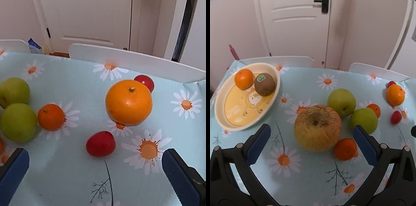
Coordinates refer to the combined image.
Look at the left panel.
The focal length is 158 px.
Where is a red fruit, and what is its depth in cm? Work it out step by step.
Location: (101, 143)
Endpoints: (86, 149), (115, 140)
Size in the image = √((115 − 86)² + (149 − 140)²) = 30 px
Real size ≈ 3.6 cm
Depth = focal length × real size ÷ size in the image = 158 × 3.6 ÷ 30 = 19.0 cm
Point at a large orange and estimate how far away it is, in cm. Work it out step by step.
Location: (128, 101)
Endpoints: (105, 102), (152, 102)
Size in the image = 152 − 105 = 47 px
Real size ≈ 5.9 cm
Depth = focal length × real size ÷ size in the image = 158 × 5.9 ÷ 47 = 19.8 cm
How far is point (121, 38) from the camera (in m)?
1.157
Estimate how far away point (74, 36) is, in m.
1.290
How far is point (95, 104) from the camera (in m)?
0.235
